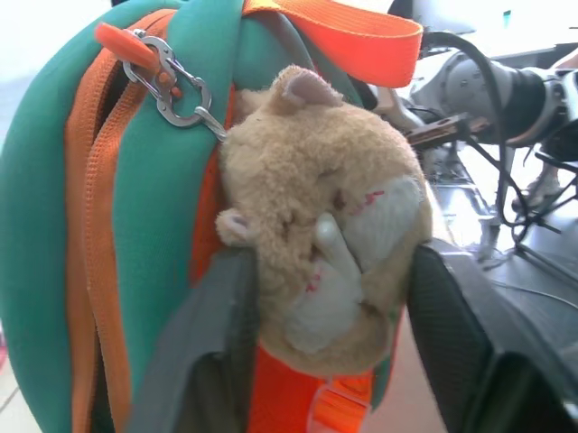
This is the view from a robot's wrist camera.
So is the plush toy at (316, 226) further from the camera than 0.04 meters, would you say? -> Yes
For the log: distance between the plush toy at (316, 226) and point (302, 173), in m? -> 0.014
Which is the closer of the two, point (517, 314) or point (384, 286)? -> point (517, 314)
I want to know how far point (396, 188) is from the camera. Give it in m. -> 0.089
